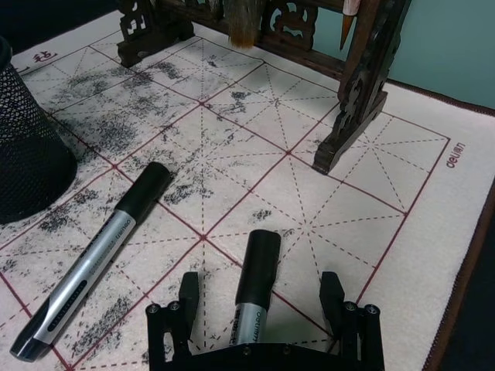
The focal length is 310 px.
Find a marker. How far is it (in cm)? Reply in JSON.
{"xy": [35, 339], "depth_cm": 15.5}
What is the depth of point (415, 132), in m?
0.263
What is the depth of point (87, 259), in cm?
18.0
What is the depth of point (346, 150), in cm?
24.7
